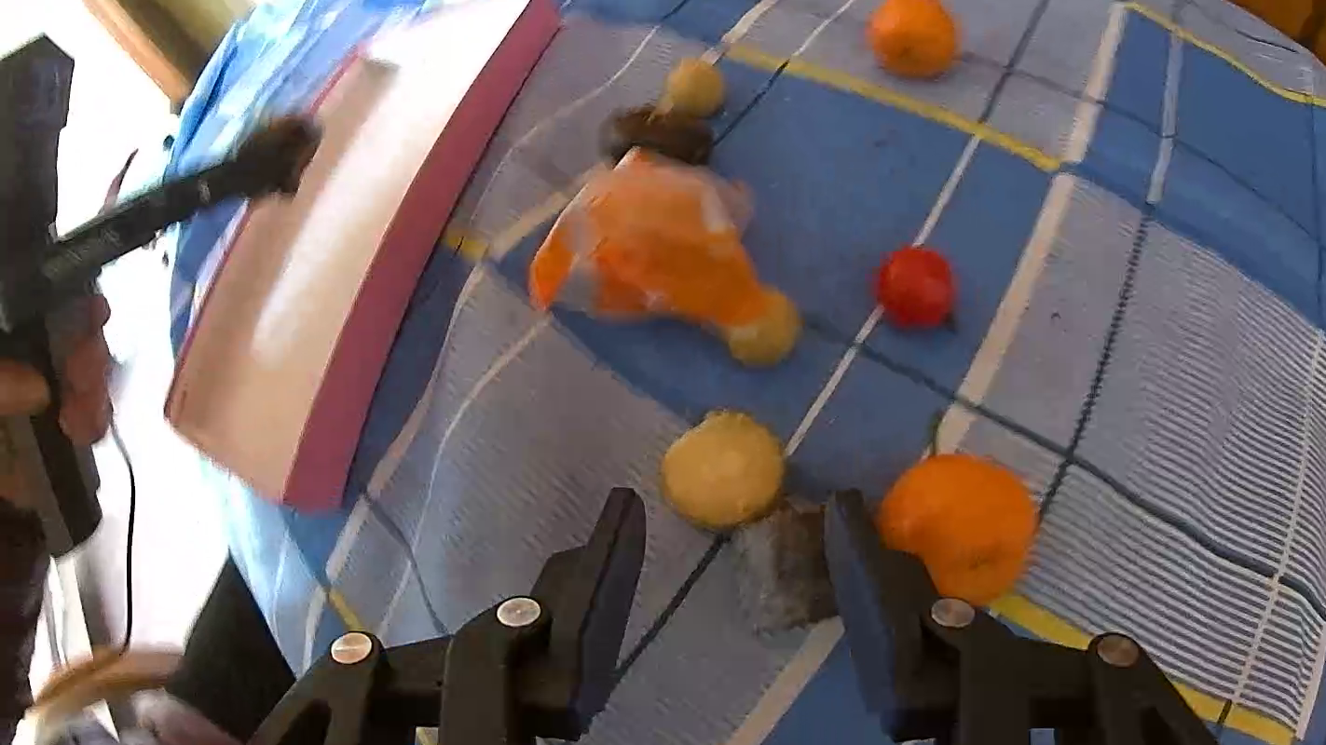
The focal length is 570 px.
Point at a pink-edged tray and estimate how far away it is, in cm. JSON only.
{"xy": [307, 294], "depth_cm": 25.0}
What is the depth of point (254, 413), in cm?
22.7
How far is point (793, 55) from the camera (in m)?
0.25
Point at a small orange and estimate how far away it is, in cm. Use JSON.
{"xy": [955, 508], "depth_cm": 12.4}
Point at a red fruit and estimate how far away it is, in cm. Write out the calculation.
Position in the image: (913, 286)
Endpoints: (915, 247), (915, 327)
Span in pixels = 327 - 247 = 80 px
True span ≈ 2.5 cm
Depth = focal length · true span / span in pixels = 570 · 2.5 / 80 = 17.8 cm
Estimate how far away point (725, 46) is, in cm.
25.6
